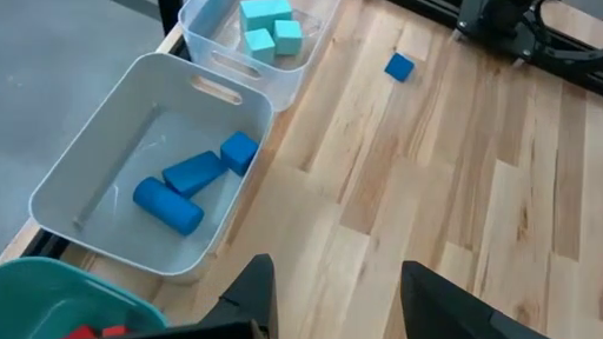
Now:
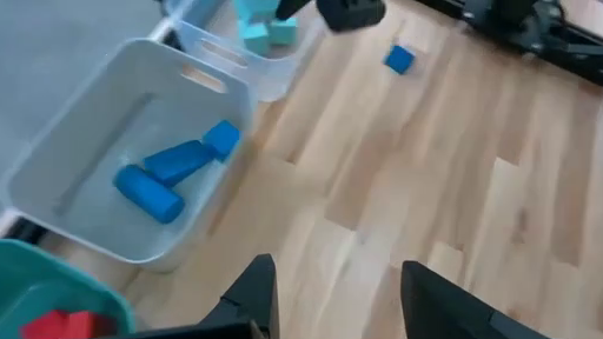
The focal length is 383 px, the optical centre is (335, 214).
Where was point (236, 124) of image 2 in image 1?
[251, 135]
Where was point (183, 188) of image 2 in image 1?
[200, 199]
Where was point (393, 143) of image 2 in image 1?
[400, 148]
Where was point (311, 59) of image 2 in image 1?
[316, 69]
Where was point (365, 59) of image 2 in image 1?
[367, 67]
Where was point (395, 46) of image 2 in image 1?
[394, 54]
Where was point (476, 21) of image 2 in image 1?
[469, 30]
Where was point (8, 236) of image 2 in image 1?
[31, 253]
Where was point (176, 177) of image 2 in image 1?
[193, 188]
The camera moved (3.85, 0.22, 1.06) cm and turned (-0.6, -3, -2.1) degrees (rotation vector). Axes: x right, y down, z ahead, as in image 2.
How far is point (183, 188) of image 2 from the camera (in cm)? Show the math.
Same point in image 1: (200, 199)
Lens distortion: small
With the camera's turn undone = (200, 199) rotated by (0.6, 3, 2.1) degrees = (223, 191)
Disparity in x = 223 − 183 = 40 px
Pixels from centre = 223 − 335 = -112 px
Depth = (focal length × move right − pixels from centre × move ahead) / disparity = (383 × 3.85 − (-112) × 1.06) / 40 = (1474.55 − (-118.72)) / 40 = 1593.27 / 40 = 39.8 cm
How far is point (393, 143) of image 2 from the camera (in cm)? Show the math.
Same point in image 1: (400, 148)
Lens distortion: small
With the camera's turn undone = (400, 148) rotated by (0.6, 3, 2.1) degrees = (423, 146)
Disparity in x = 423 − 393 = 30 px
Pixels from centre = 423 − 335 = 88 px
Depth = (focal length × move right − pixels from centre × move ahead) / disparity = (383 × 3.85 − 88 × 1.06) / 30 = (1474.55 − 93.28) / 30 = 1381.27 / 30 = 46.0 cm
